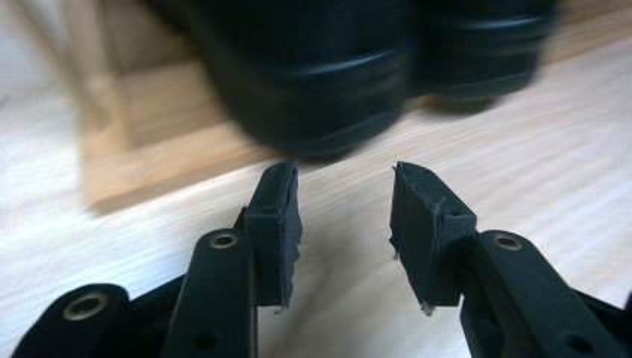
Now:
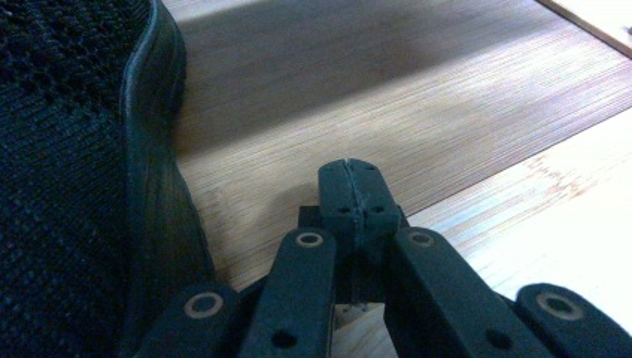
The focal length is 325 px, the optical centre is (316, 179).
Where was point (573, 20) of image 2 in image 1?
out of view
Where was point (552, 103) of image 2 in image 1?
out of view
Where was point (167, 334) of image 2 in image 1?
on the gripper
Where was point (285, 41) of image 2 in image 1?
out of view
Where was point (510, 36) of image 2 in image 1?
out of view
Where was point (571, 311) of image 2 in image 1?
on the gripper
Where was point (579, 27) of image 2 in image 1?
out of view
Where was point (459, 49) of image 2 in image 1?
out of view
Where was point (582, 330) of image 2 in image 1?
on the gripper
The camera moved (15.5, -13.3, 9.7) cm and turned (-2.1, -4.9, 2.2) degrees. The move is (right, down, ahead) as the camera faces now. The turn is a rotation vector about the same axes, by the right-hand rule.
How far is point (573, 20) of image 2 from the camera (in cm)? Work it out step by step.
Same point in image 1: out of view, so can't triangulate
Depth ≈ 17.0 cm
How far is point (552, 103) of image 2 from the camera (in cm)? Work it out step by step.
Same point in image 1: out of view, so can't triangulate
Depth ≈ 14.1 cm
